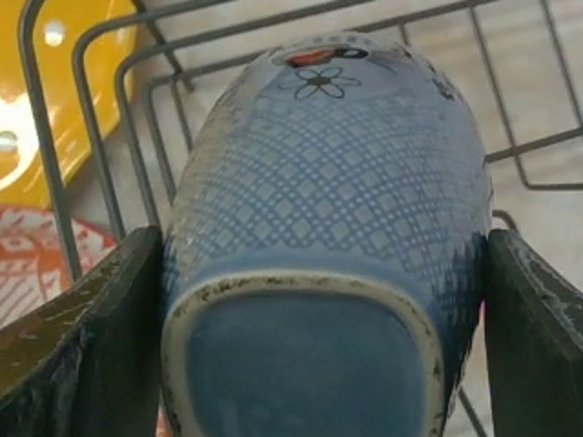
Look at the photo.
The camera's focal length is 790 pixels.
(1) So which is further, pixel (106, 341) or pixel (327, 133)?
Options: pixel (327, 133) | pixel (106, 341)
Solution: pixel (327, 133)
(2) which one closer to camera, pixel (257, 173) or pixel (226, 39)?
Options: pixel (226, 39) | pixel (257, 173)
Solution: pixel (257, 173)
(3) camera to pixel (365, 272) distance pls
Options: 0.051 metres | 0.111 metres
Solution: 0.111 metres
